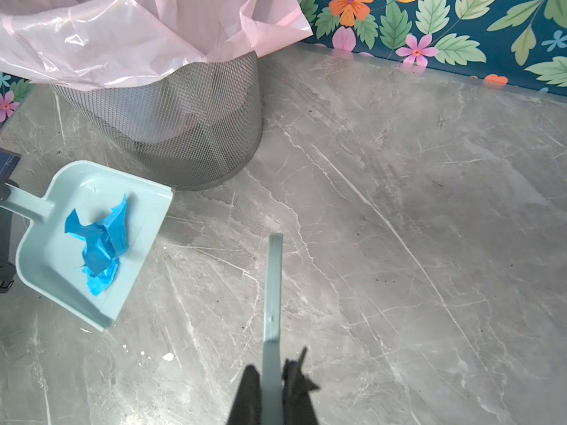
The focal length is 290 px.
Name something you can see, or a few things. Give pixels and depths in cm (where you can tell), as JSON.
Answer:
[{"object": "small brush", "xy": [272, 286]}, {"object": "mesh bin", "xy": [180, 128]}, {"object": "light blue dustpan", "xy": [55, 250], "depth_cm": 26.9}]

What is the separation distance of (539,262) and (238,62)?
0.425m

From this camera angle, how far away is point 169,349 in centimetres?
36.5

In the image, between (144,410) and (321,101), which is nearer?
(144,410)

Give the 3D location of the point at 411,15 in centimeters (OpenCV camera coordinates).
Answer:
(19.3, -28.1, 46.0)

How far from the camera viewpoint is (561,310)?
35.9 centimetres

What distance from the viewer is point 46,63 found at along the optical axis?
19.5 cm

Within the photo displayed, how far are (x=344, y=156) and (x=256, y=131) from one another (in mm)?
138

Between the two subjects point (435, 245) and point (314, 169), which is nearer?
point (435, 245)

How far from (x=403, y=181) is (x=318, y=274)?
0.175 meters

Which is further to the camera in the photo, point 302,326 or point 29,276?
point 302,326

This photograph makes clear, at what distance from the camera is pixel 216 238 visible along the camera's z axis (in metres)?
0.414

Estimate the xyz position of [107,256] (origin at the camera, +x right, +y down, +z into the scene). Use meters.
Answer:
(-0.155, 0.036, 0.246)

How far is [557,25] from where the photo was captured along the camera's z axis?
0.410 meters

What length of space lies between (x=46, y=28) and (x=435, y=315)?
444 mm

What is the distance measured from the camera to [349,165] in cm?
44.3

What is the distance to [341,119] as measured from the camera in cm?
47.2

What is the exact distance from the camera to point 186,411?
0.340 m
